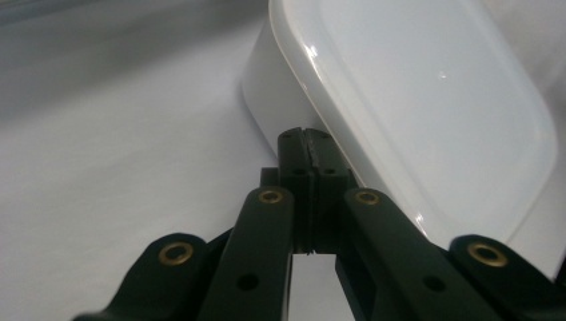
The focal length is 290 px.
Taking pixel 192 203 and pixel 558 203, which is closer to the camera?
pixel 192 203

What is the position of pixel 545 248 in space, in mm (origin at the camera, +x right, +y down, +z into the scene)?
(190, 63, 207)

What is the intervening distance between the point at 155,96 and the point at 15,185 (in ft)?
0.192

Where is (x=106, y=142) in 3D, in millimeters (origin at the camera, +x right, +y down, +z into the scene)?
(-70, -7, 115)

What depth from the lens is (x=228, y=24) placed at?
15.1 cm

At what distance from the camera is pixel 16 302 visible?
92 mm

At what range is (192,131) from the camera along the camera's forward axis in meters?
0.129

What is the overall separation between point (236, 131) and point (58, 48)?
0.261 ft

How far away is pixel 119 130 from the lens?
11.8 centimetres

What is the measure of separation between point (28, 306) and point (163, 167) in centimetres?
6.1

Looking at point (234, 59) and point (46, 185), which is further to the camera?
point (234, 59)

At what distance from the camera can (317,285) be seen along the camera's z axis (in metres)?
0.133

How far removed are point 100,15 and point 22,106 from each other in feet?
0.168

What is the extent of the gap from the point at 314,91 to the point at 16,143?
0.109m

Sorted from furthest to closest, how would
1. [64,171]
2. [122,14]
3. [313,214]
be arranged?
1. [122,14]
2. [64,171]
3. [313,214]

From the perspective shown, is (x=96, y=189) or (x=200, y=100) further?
(x=200, y=100)

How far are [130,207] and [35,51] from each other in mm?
72

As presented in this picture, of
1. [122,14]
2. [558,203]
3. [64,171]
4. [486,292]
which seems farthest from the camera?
[558,203]

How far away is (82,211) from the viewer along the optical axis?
0.345 feet

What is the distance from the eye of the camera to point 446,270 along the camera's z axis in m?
0.053

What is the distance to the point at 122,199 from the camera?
111mm

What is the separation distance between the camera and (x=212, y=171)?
128 millimetres

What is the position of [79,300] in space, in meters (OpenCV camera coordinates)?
(-0.069, 0.048, 0.098)
